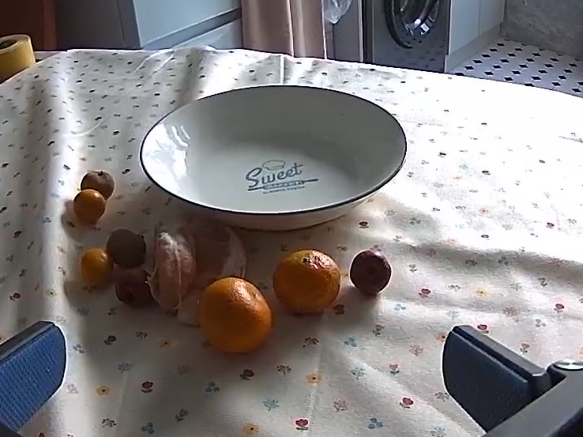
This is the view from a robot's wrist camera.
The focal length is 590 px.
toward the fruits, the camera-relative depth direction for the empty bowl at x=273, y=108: closer
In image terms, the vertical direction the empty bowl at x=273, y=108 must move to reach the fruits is down.
